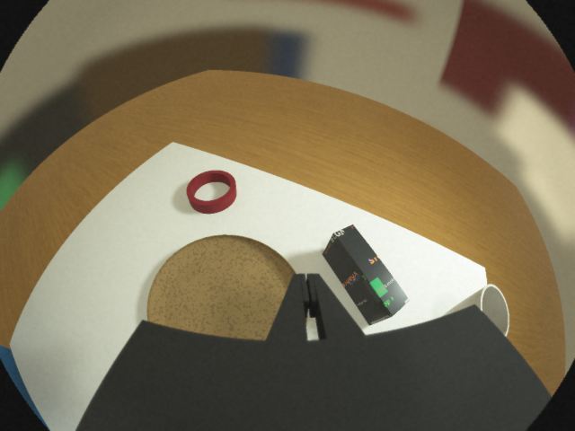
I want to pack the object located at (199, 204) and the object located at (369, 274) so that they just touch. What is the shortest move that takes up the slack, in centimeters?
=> 18.4 cm.
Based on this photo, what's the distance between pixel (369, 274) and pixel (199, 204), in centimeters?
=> 28.6 cm.
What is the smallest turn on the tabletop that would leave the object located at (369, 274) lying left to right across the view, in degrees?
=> 62°.
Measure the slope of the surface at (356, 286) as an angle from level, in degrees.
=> 90°.
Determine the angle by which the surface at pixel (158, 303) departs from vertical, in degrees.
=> 69°.
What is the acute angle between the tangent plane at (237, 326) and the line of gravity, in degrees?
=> 90°.
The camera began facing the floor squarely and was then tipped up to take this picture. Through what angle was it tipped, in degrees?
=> 40°.
